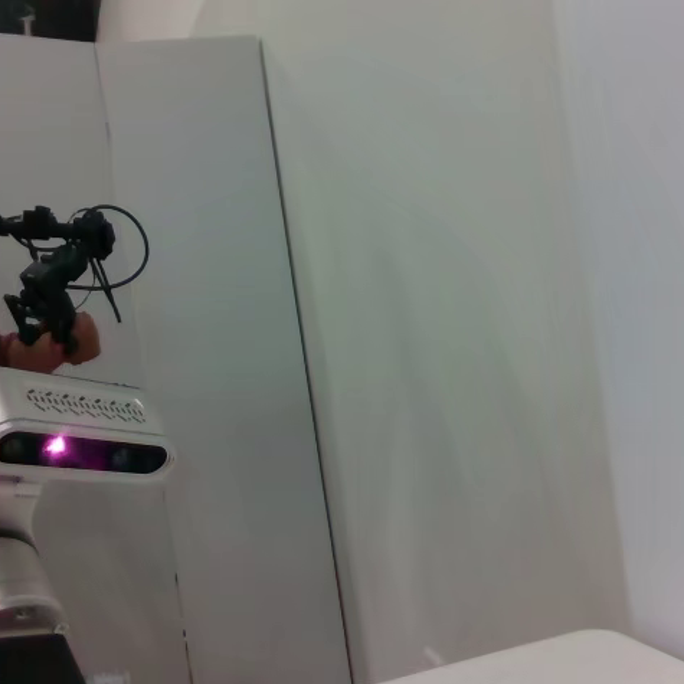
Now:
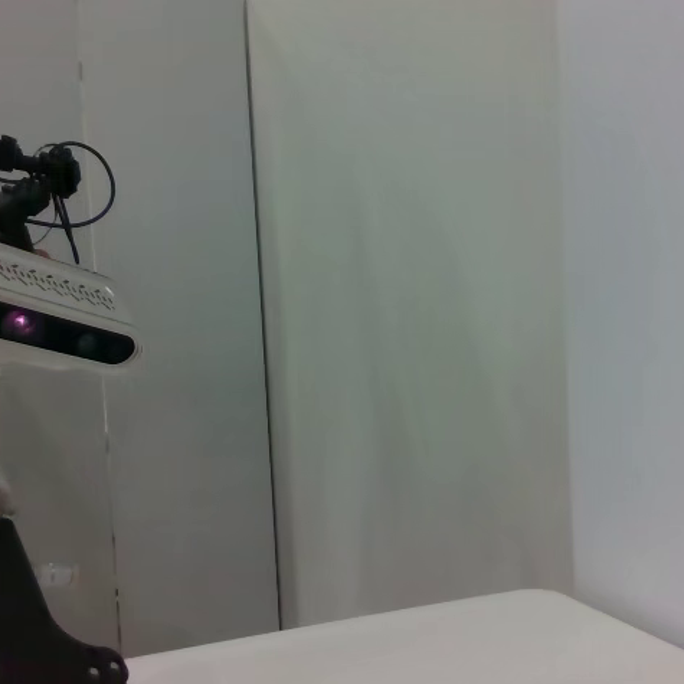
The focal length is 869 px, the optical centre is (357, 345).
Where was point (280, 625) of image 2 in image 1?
[347, 658]
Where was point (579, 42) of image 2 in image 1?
[583, 85]
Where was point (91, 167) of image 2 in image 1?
[124, 228]
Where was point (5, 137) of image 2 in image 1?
[39, 207]
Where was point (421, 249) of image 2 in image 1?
[451, 280]
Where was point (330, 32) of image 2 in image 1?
[344, 72]
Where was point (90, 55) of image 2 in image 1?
[114, 116]
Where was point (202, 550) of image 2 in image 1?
[263, 590]
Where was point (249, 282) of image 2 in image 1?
[287, 321]
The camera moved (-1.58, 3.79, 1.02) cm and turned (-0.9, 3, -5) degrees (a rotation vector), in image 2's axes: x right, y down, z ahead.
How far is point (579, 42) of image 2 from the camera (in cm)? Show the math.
Match in image 1: (583, 85)
Lens distortion: small
With the camera's turn undone = (583, 85) rotated by (0.9, -3, 5) degrees = (558, 92)
Shift in y = 92 − 42 = 50 px
Pixels from centre = 92 − 345 = -253 px
Depth = (focal length × move down − pixels from centre × move ahead) ÷ shift = (869 × 3.79 − (-253) × 1.02) ÷ 50 = (3293.51 − (-258.06)) ÷ 50 = 3551.57 ÷ 50 = 71.0 cm
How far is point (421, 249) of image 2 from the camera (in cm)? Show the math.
Match in image 1: (451, 280)
Lens distortion: small
With the camera's turn undone = (451, 280) rotated by (0.9, -3, 5) degrees = (411, 273)
Shift in y = 273 − 249 = 24 px
Pixels from centre = 273 − 345 = -72 px
Depth = (focal length × move down − pixels from centre × move ahead) ÷ shift = (869 × 3.79 − (-72) × 1.02) ÷ 24 = (3293.51 − (-73.44)) ÷ 24 = 3366.95 ÷ 24 = 140.3 cm
